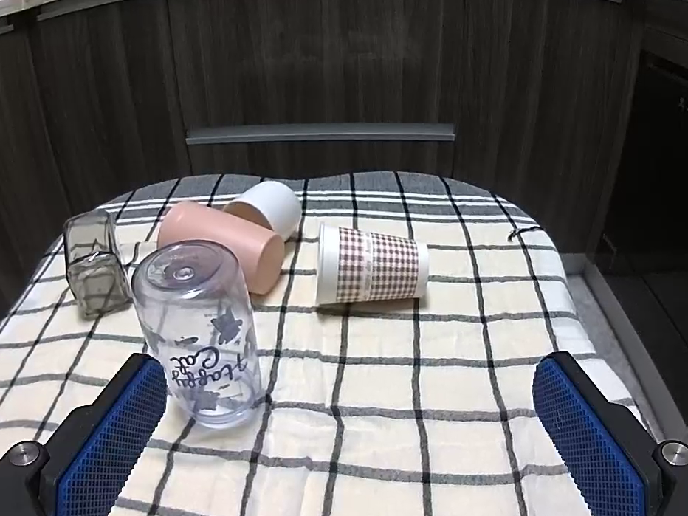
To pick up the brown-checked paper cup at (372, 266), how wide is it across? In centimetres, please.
6.0 cm
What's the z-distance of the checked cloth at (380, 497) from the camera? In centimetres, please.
24.7 cm
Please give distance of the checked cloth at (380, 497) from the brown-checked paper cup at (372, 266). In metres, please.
0.186 m
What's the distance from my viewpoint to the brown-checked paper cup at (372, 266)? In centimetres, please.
37.4 cm
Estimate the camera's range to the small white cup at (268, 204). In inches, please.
17.4 in
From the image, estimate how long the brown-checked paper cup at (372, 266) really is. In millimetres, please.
95 mm
